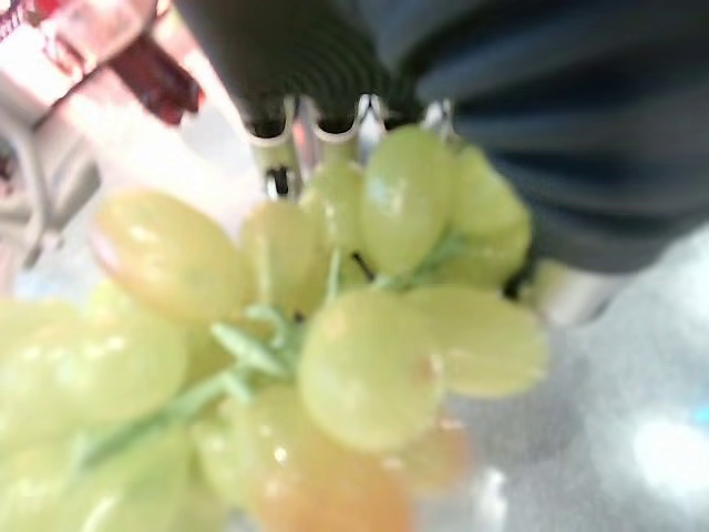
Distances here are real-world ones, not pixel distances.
d(the spot at pixel column 411, row 508, the spot at pixel column 145, row 238): 76 mm
the spot at pixel column 411, row 508 distance from viewpoint: 71 mm
est. distance the spot at pixel column 482, row 225 to the spot at pixel column 321, row 42: 52 mm
point-to-point distance the spot at pixel column 243, row 371–the spot at pixel column 180, row 397: 14 mm
sensor-to-spot at pixel column 243, row 405 distance: 70 mm
lens-to-spot at pixel column 180, row 397 distance: 73 mm
